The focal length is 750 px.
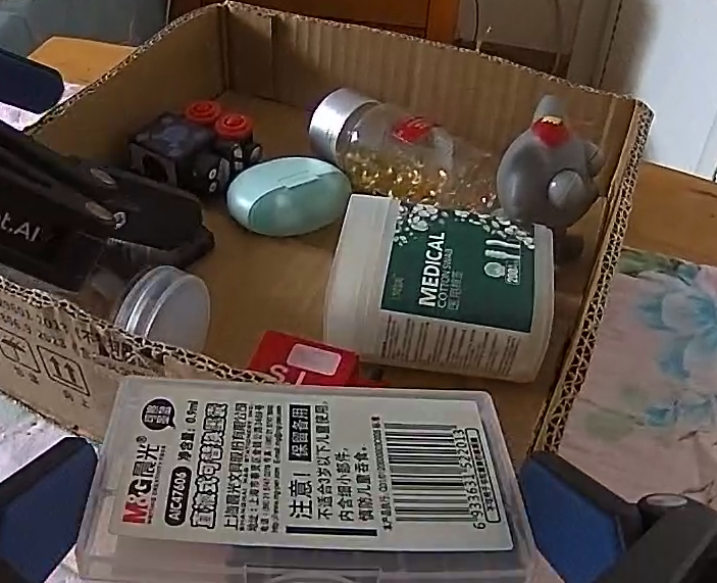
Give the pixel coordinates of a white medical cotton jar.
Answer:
(445, 289)

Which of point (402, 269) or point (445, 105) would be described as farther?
point (445, 105)

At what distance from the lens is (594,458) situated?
0.979 ft

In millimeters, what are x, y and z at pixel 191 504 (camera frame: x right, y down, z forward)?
(-29, 38, 129)

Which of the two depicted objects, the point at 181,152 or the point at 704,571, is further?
the point at 181,152

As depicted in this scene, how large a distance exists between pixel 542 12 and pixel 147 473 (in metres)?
1.579

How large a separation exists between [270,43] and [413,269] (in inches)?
8.28

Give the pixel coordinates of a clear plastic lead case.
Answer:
(312, 483)

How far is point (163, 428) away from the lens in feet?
0.467

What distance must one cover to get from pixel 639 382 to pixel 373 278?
0.139 metres

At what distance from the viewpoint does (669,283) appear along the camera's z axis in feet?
1.219

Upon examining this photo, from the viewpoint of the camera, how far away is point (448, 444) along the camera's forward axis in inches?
5.68

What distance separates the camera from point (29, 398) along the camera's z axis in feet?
0.942

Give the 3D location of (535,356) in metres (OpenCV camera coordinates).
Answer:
(0.065, 0.024, 0.274)

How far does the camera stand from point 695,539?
0.266 ft

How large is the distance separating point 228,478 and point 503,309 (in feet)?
0.517

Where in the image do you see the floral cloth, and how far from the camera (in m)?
(705, 355), 0.337 m

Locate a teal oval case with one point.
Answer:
(289, 192)

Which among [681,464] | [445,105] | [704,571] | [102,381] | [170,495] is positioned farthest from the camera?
[445,105]

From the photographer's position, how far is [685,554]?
7.7cm

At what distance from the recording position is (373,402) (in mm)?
152
